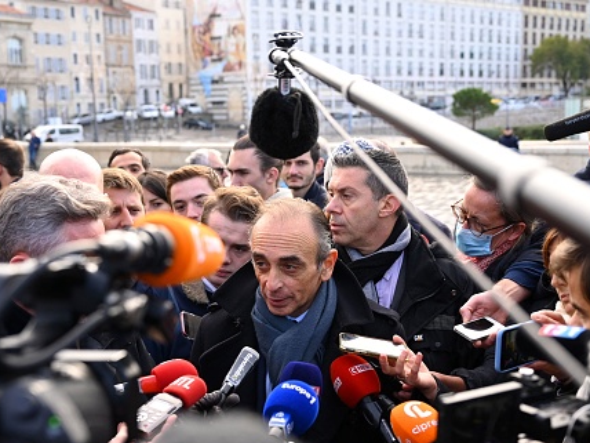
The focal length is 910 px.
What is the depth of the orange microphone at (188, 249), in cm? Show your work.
Edges: (134, 222), (224, 258)
Physical span across the line of sight ~ 11.4 cm
Apparent span = sqrt((224 - 134)**2 + (258 - 222)**2) = 97 px
Distance = focal length * physical span / apparent span = 910 * 11.4 / 97 = 106.9 cm
